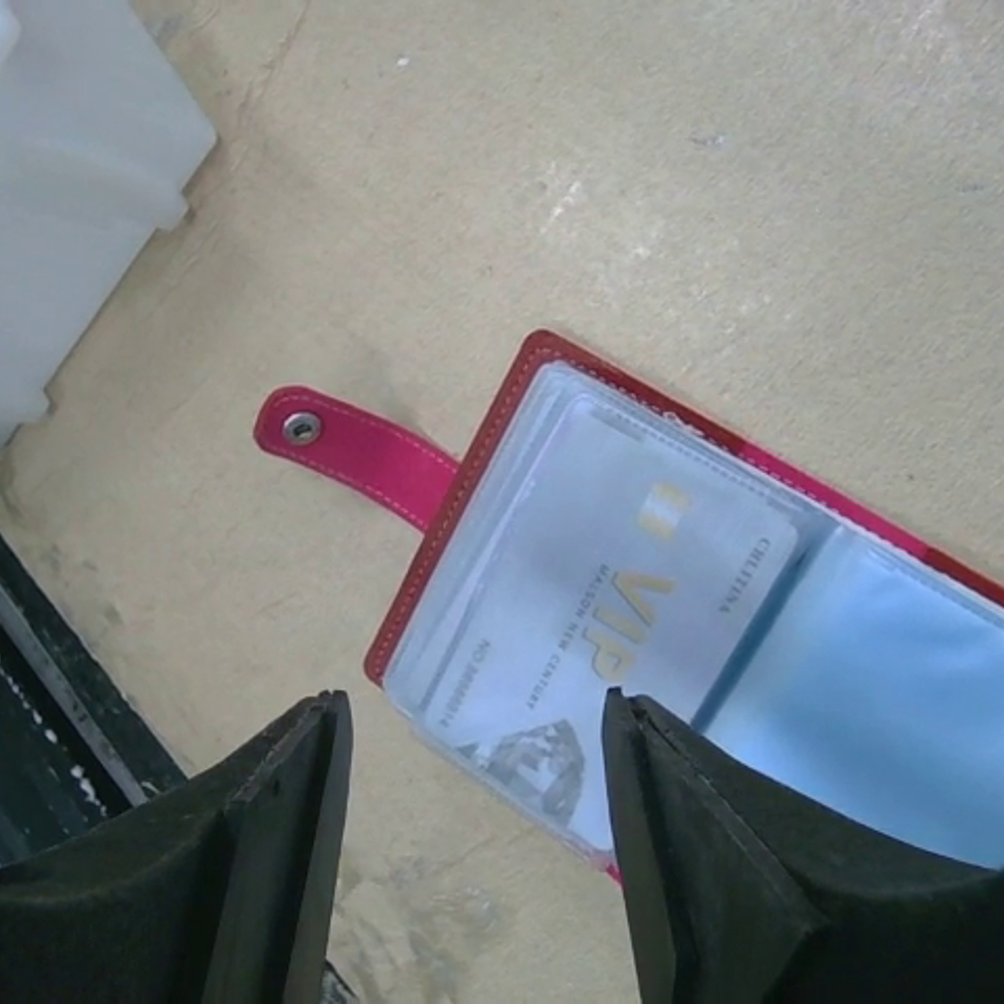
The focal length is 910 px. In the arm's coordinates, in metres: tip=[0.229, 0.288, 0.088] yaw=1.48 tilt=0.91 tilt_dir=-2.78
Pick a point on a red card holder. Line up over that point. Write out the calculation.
Red card holder: pixel (346, 440)
Spot straight below the gripper: (639, 680)
Offset right in the image ≈ -0.073 m
Offset up in the image ≈ 0.061 m
Image right, in the arm's axes = (cos(yaw), sin(yaw)) = (cos(1.48), sin(1.48)) = (0.091, 0.996)
Image up, in the arm's axes = (-sin(yaw), cos(yaw)) = (-0.996, 0.091)
Move = offset right × image right + offset up × image up = -0.073 × (0.091, 0.996) + 0.061 × (-0.996, 0.091) = (-0.067, -0.067) m
New position = tip + move = (0.229, 0.288) + (-0.067, -0.067) = (0.162, 0.221) m
Distance to move = √((-0.067)² + (-0.067)²) = 0.095 m
Lined up before the move (within 0.02 m)? 0.095 ≥ 0.02, so no
